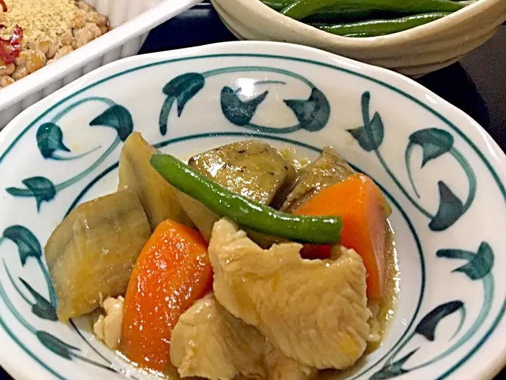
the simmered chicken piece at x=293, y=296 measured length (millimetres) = 45
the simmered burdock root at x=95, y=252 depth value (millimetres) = 271
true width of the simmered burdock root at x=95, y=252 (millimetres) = 24
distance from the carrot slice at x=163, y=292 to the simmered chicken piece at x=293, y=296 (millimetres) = 36
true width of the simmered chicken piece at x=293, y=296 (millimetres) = 29
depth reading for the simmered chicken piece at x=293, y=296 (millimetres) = 249
